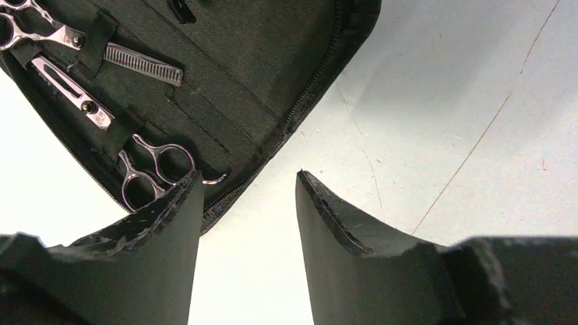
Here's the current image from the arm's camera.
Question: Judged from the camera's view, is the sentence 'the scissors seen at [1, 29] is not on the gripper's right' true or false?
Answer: True.

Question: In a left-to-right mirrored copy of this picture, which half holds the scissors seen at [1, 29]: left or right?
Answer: Right.

